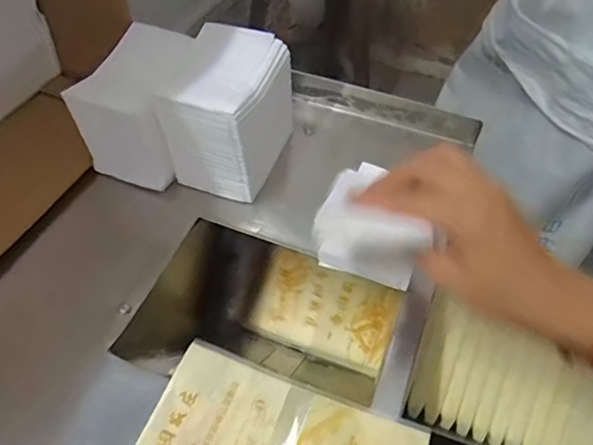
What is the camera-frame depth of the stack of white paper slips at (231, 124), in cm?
42.4
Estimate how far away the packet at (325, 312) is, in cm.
50.2
